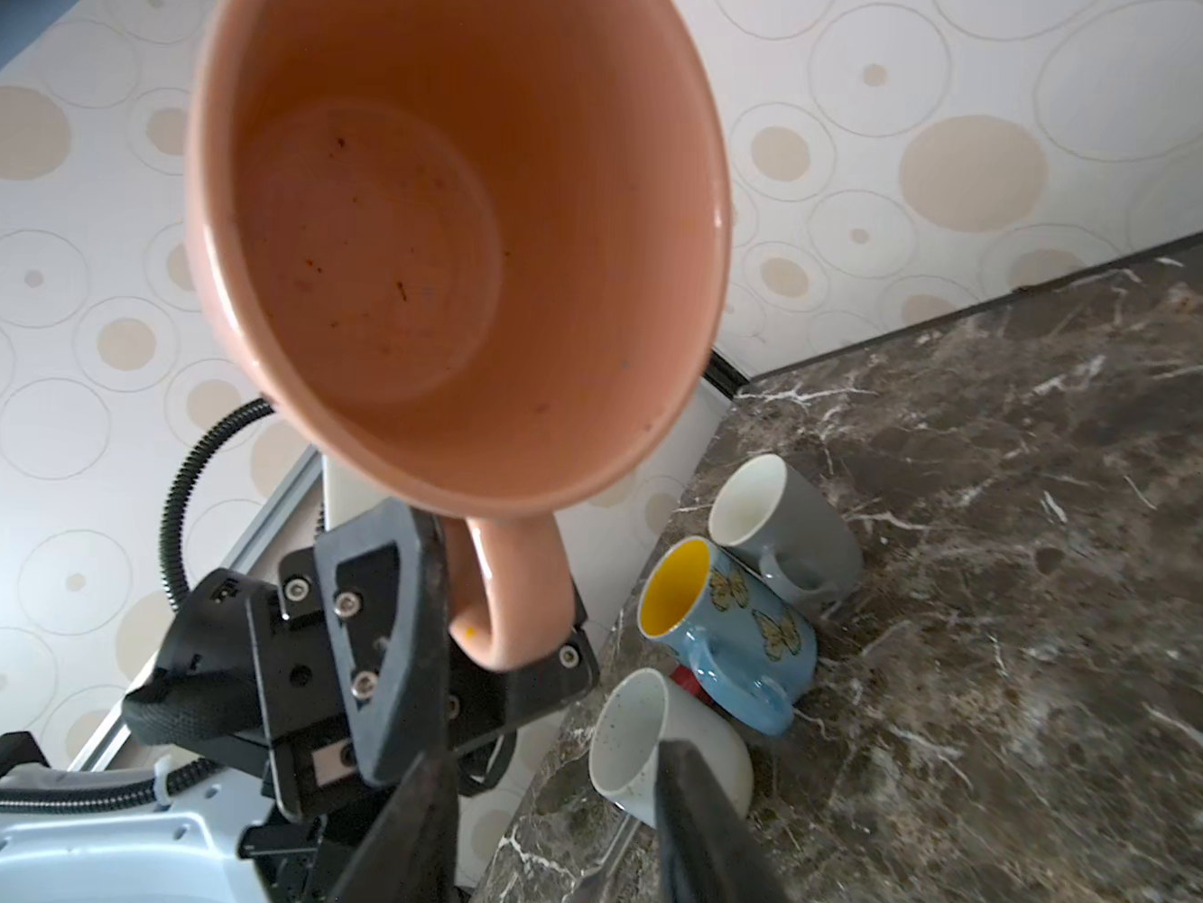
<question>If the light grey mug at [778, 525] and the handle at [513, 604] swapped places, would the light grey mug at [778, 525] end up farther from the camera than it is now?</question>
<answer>no</answer>
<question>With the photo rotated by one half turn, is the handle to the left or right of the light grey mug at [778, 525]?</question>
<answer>right</answer>
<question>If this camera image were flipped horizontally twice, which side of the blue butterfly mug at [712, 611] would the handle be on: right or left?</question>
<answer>left</answer>
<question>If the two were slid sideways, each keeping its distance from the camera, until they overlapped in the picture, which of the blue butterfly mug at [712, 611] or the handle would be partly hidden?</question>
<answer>the blue butterfly mug</answer>
